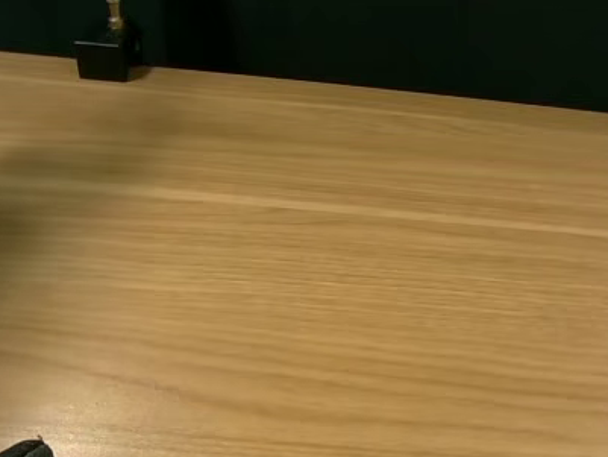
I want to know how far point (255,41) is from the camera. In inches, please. 28.3 in
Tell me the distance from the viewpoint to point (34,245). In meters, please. 0.364 m
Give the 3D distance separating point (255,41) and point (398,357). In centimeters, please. 51.8 cm
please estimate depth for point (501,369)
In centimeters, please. 30.0 cm
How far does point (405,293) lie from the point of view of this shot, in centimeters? 34.6 cm
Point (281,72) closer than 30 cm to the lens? nope
